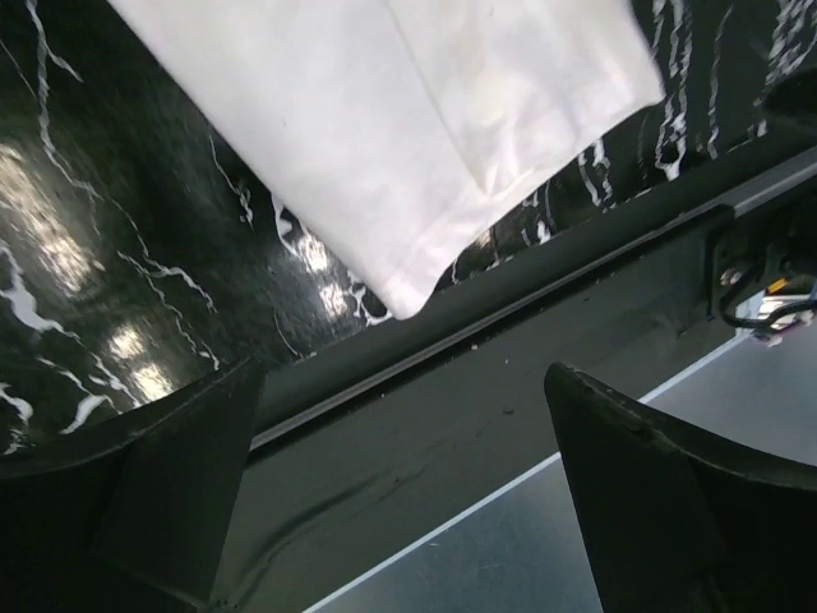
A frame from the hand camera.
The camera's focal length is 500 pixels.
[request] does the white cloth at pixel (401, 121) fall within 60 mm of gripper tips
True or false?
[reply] false
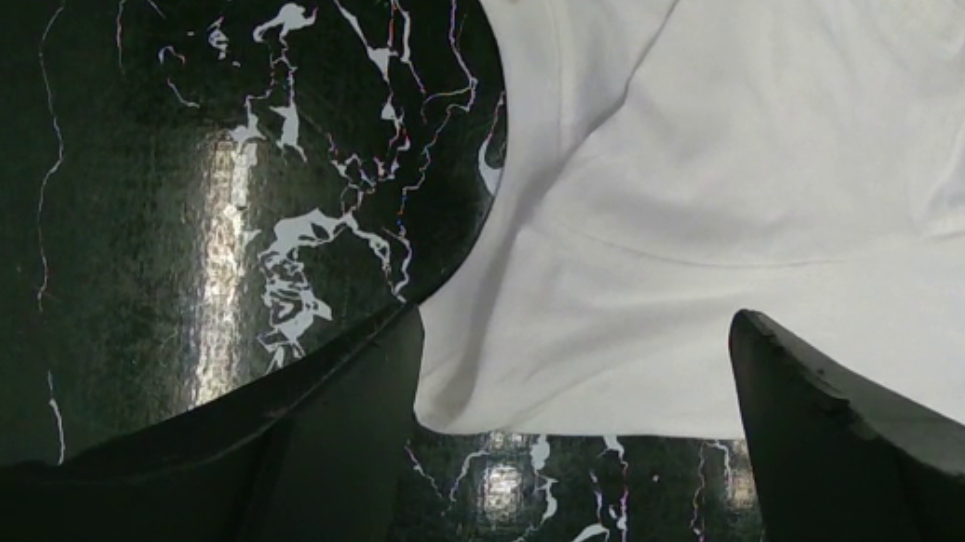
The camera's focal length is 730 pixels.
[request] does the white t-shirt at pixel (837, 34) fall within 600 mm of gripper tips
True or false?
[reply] true
